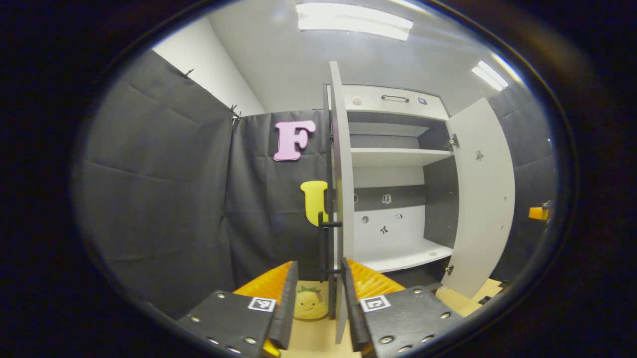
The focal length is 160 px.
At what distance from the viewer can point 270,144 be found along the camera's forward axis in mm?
959

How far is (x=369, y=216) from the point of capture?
0.670m

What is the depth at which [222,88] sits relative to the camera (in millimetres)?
1261

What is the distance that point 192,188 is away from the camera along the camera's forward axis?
67.3 centimetres

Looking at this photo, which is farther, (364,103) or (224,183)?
(224,183)

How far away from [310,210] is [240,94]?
1.983m

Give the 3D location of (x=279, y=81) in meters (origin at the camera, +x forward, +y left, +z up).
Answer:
(1.847, 0.542, 1.685)

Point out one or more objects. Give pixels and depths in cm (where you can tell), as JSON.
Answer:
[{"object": "yellow plush toy", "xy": [307, 304]}, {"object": "white shoe cabinet", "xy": [393, 100], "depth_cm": 40.4}]

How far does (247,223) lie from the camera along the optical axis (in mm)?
874

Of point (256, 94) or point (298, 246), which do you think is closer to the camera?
point (298, 246)

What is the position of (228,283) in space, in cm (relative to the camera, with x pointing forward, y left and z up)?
(73.5, 59.1, -77.0)

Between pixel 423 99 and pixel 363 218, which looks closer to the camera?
pixel 423 99

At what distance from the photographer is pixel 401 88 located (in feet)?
1.337

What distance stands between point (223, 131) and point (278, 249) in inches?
38.67

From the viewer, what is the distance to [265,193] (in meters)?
0.906

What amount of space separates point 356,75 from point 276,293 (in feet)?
7.688

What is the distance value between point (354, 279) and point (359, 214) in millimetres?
609

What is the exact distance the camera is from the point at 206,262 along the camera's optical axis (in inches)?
24.95
